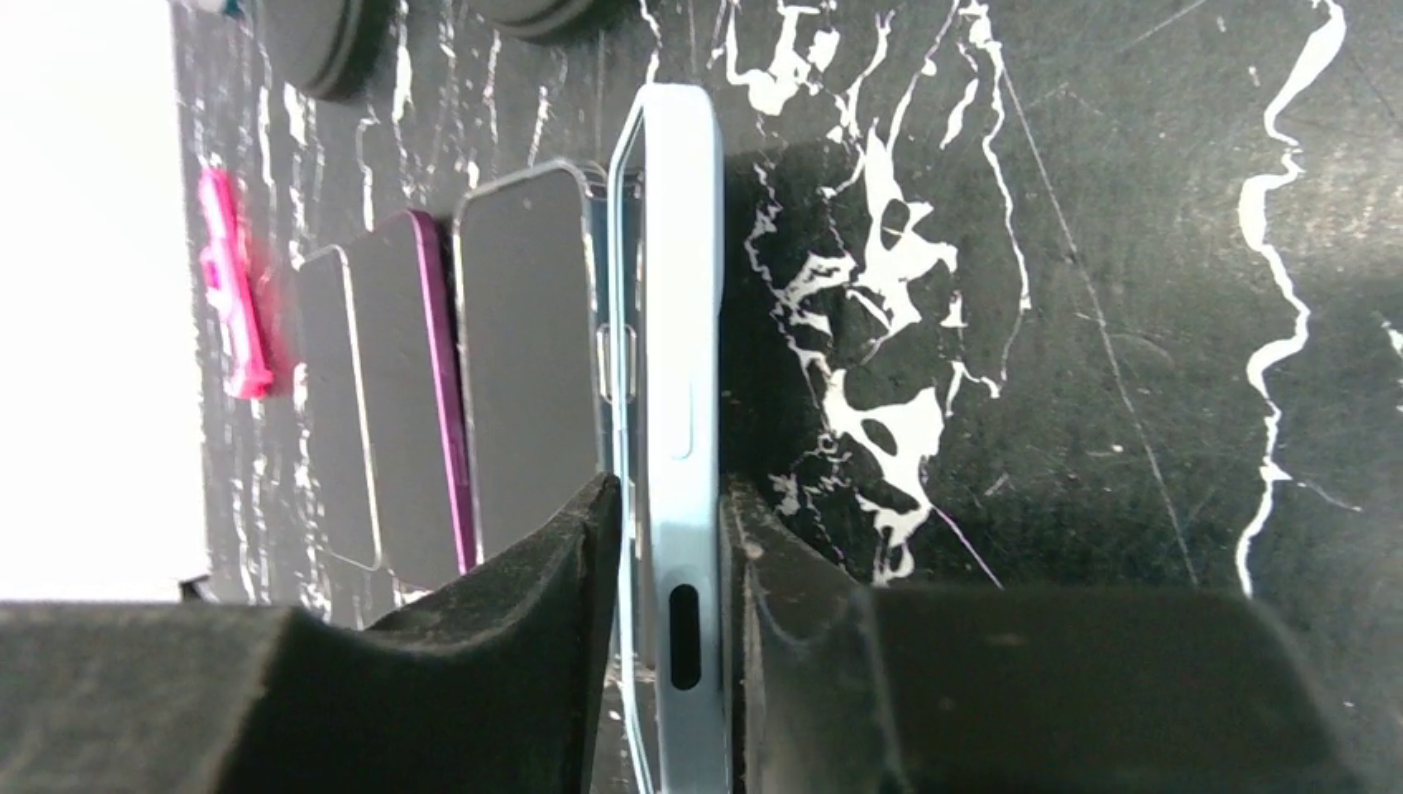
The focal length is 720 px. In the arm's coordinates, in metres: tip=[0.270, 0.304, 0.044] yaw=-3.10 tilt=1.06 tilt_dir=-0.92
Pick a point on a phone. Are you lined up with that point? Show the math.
Phone: pixel (528, 230)
Going straight down, the gripper lands at: (762, 470)
Gap right in the picture ≈ -0.080 m
Gap up in the picture ≈ 0.064 m
Picture right, in the arm's axes = (cos(yaw), sin(yaw)) = (cos(-3.10), sin(-3.10)) = (-0.999, -0.042)
Picture up, in the arm's axes = (-sin(yaw), cos(yaw)) = (0.042, -0.999)
Move = gap right × picture right + gap up × picture up = -0.080 × (-0.999, -0.042) + 0.064 × (0.042, -0.999) = (0.083, -0.061) m
Goal = tip + move = (0.270, 0.304) + (0.083, -0.061) = (0.353, 0.243) m
Distance to move = √(0.083² + (-0.061)²) = 0.103 m
Lined up (within 0.02 m)? 0.103 ≥ 0.02, so no
